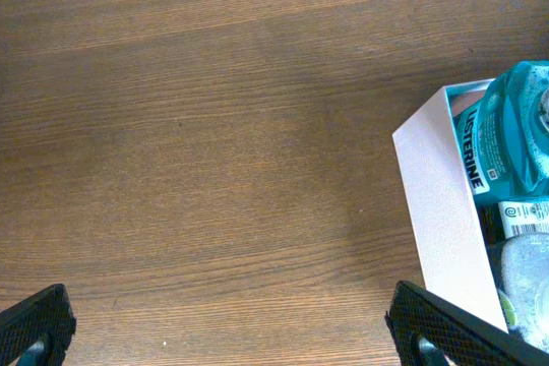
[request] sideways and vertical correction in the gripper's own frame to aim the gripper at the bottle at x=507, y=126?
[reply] Go 152 millimeters to the right and 21 millimeters up.
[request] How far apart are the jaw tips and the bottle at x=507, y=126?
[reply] 186 millimeters in a straight line.
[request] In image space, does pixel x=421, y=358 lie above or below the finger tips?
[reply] In the picture, pixel x=421, y=358 is below the finger tips.
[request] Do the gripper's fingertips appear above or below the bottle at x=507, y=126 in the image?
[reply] The gripper's fingertips appear below the bottle at x=507, y=126 in the image.
